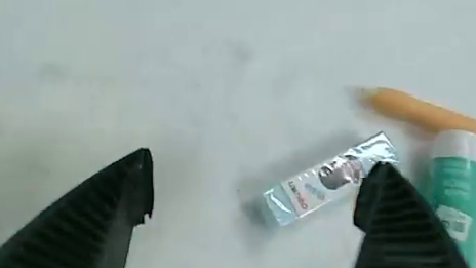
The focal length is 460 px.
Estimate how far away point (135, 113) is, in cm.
21.1
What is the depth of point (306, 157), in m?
0.207
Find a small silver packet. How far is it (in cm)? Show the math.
Location: (298, 195)
Endpoints: (257, 215), (394, 148)
Size in the image = sqrt((394 - 257)^2 + (215 - 148)^2) = 153 px
Actual size: about 6.8 cm
Depth = focal length * actual size / size in the image = 460 * 6.8 / 153 = 20.4 cm
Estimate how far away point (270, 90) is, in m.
0.218
